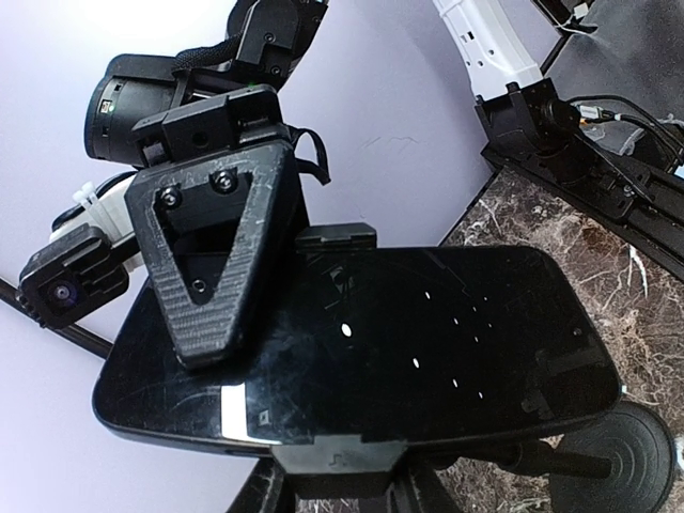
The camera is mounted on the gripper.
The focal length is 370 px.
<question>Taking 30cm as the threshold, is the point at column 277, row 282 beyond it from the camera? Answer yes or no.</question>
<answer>no</answer>
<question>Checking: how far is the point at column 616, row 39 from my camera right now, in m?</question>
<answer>0.359m from the camera.</answer>
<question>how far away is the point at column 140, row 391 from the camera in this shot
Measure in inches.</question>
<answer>Depth: 3.2in.</answer>
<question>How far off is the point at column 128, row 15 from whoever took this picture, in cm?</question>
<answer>Maybe 40.4cm.</answer>
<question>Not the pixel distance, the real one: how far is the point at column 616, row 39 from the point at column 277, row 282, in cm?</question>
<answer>Estimated: 60.0cm.</answer>
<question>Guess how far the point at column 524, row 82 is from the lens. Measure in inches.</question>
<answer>10.9in or so.</answer>
